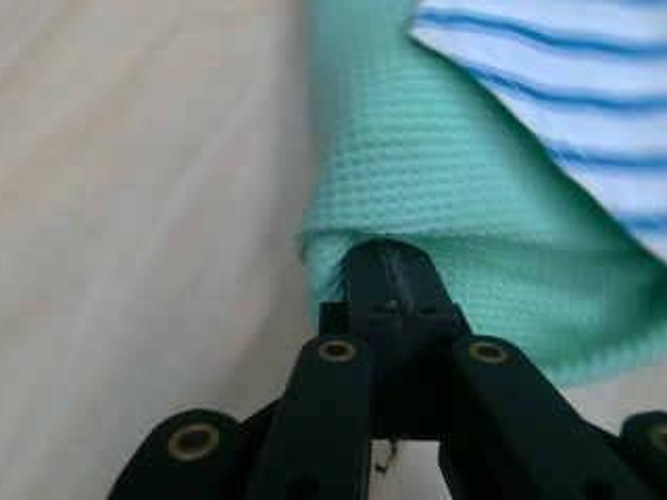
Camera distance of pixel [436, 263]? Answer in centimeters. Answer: 9.9 cm
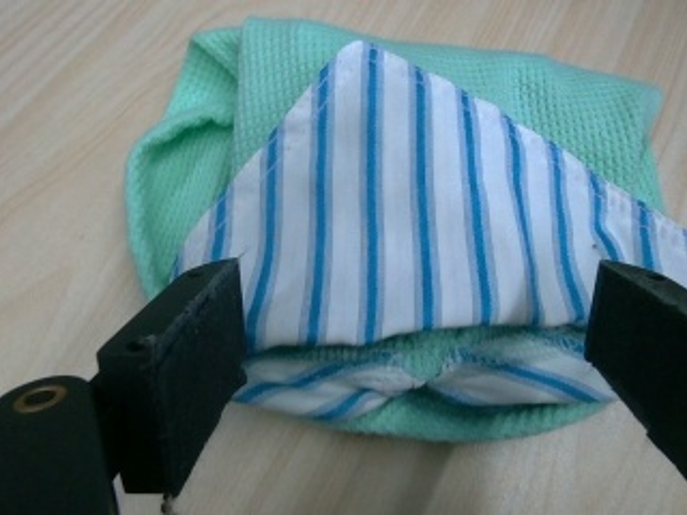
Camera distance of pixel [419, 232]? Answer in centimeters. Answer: 12.3 cm
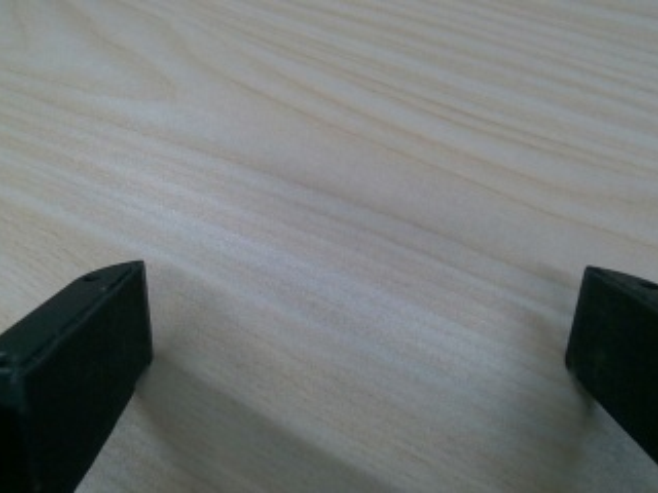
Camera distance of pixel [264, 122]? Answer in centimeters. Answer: 12.9 cm
